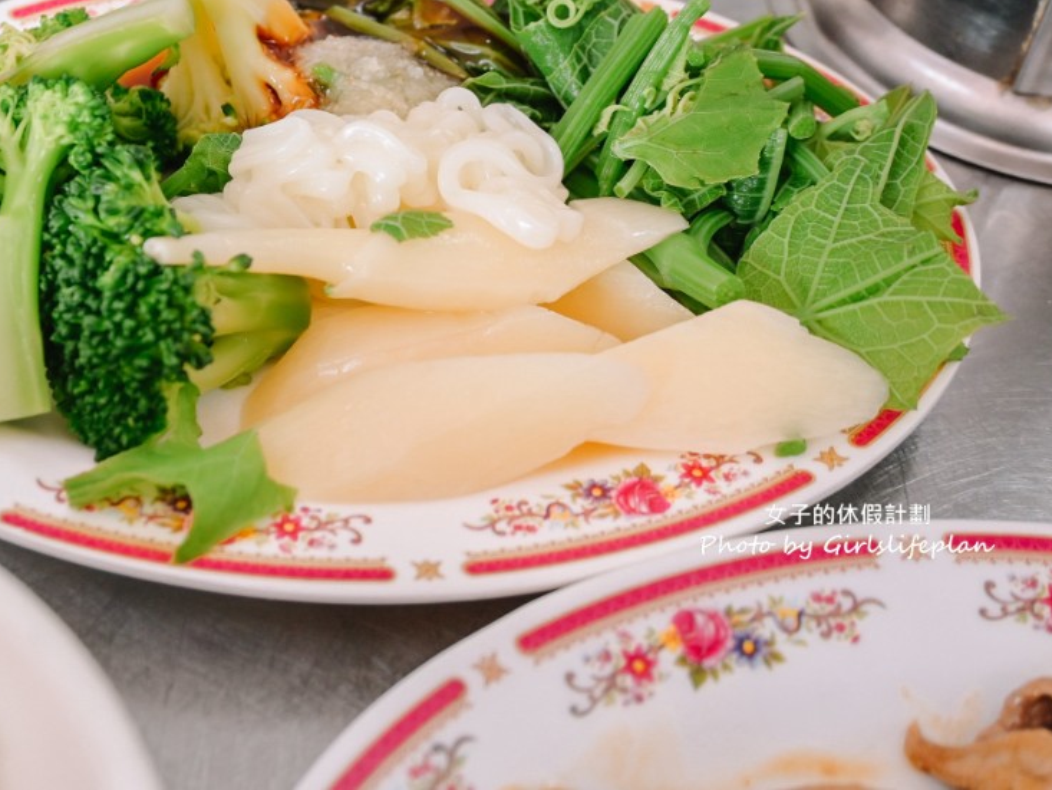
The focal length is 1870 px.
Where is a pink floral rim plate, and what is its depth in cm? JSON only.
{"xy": [145, 533], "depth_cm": 33.8}
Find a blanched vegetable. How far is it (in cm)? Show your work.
Pixel: (447, 424)
Edge pixels: (266, 460), (646, 388)
Size in the image = √((646 − 266)² + (460 − 388)²) = 387 px
Actual size ≈ 7.3 cm
Distance from the camera = focal length × actual size ÷ size in the image = 1870 × 7.3 ÷ 387 = 35.3 cm
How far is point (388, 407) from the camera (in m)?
0.357
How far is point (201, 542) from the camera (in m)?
0.333
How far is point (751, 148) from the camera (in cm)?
39.7
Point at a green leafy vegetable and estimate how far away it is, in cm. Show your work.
Pixel: (869, 273)
Edge pixels: (792, 201), (950, 355)
Size in the image = √((950 − 792)² + (355 − 201)²) = 221 px
Actual size ≈ 4.5 cm
Distance from the camera = focal length × actual size ÷ size in the image = 1870 × 4.5 ÷ 221 = 38.1 cm
